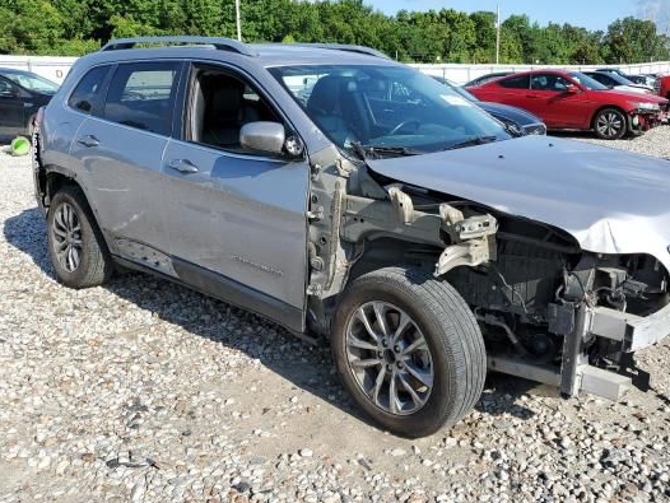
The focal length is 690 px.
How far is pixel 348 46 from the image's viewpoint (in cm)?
534

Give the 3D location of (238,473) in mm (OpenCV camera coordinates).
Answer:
(-444, 1025, 3255)

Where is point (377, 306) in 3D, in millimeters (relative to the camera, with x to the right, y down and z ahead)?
(211, 270, 3417)

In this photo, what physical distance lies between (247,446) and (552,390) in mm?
1738

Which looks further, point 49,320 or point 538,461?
point 49,320

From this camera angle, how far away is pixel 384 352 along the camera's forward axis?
346 centimetres

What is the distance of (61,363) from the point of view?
4483 mm

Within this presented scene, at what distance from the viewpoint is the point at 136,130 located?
4.79 metres

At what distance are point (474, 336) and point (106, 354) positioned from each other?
258 centimetres

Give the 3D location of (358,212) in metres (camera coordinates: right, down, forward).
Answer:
(0.12, -0.20, 3.47)

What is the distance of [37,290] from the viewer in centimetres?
581

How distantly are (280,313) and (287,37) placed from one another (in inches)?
2336

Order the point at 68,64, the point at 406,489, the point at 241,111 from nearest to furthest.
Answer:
the point at 406,489, the point at 241,111, the point at 68,64

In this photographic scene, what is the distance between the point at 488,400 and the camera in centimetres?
380

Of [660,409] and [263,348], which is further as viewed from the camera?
[263,348]

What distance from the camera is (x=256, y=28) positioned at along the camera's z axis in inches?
2414

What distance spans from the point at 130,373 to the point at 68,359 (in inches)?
19.8

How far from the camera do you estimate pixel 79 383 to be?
4.22 metres

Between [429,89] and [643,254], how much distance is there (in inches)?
84.3

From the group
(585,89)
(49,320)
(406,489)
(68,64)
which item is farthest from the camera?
(68,64)

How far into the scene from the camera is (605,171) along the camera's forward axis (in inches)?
137

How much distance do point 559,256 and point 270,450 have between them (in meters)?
1.67

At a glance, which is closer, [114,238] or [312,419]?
[312,419]
